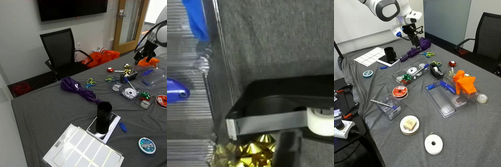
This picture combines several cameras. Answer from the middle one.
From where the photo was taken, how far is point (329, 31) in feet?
1.266

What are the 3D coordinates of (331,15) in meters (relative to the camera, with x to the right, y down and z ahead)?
(0.078, -0.067, 0.376)

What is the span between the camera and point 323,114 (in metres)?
0.385

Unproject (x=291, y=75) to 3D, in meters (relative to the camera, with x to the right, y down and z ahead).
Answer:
(0.045, -0.009, 0.421)

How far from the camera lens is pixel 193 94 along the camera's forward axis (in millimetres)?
407

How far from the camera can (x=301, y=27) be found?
390 millimetres

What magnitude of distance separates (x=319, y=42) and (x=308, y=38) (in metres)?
0.012

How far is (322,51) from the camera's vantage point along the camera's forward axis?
0.399 meters

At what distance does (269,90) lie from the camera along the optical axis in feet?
1.322

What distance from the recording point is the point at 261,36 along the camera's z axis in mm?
403

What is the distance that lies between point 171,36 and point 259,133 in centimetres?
13.1

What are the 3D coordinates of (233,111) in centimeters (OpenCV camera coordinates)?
(-1.5, 2.7, 38.4)

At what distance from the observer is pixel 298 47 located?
40.2 cm

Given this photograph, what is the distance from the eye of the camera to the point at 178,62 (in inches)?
15.92
